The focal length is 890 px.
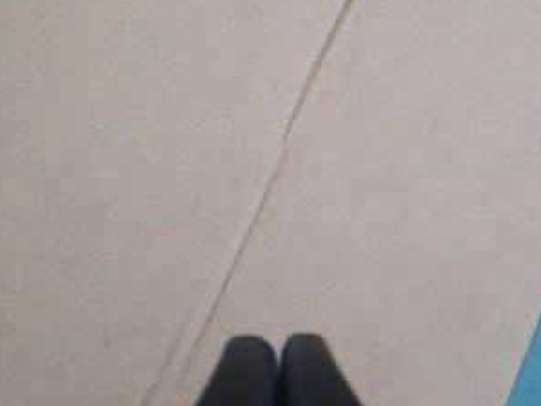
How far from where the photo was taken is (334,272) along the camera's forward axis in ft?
0.964

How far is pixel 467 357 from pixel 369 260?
0.044 metres

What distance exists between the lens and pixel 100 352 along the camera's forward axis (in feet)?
0.930

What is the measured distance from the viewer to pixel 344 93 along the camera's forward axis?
308mm

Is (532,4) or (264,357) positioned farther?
(532,4)

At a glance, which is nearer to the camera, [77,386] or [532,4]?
[77,386]

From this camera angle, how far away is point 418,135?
30.7cm

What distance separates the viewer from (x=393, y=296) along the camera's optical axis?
29.3 centimetres

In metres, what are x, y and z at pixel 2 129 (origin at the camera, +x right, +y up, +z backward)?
(-0.089, 0.025, -0.297)

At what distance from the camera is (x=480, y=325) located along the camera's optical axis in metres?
0.293

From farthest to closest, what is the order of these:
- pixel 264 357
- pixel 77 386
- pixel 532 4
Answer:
pixel 532 4, pixel 77 386, pixel 264 357

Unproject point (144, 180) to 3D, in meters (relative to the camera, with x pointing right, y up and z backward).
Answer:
(-0.042, 0.008, -0.297)

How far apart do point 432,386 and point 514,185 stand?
73 mm

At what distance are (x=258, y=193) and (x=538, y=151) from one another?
9.7cm

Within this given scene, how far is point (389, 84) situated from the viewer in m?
0.310

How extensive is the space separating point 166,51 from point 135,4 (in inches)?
0.81

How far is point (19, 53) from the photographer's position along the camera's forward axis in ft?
0.997

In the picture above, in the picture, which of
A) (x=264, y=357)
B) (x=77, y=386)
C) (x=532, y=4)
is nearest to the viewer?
(x=264, y=357)

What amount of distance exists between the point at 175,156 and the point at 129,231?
0.095 feet

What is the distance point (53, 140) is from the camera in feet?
0.976

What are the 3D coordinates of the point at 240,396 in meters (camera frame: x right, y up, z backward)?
(-0.003, -0.021, -0.101)

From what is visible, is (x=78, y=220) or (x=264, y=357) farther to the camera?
(x=78, y=220)

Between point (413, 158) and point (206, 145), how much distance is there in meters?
0.070
